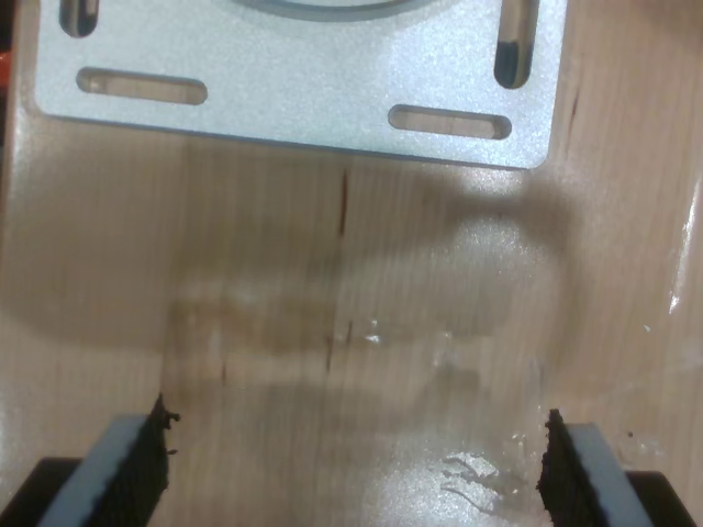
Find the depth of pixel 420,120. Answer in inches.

~7.0 in.

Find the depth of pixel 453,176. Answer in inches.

~7.1 in.

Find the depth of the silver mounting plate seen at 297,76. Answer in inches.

~6.8 in.

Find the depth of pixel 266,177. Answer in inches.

~7.0 in.

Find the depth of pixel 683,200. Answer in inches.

~7.3 in.

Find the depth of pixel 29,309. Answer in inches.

~7.1 in.

